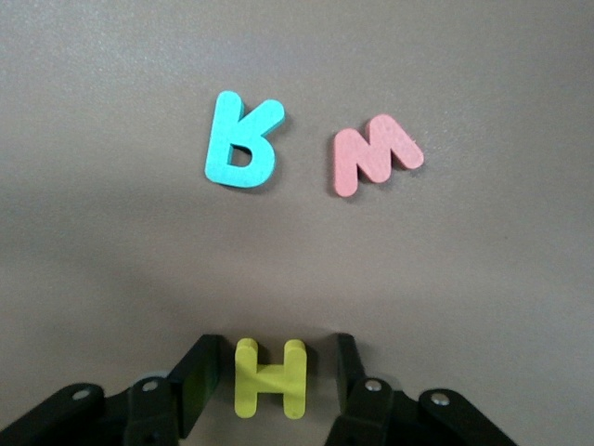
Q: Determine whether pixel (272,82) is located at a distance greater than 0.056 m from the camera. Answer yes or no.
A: yes
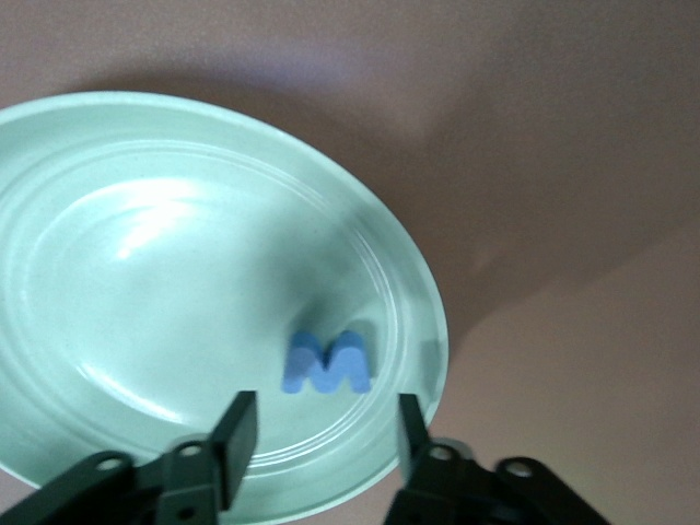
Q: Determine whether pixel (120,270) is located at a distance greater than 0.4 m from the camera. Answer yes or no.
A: no
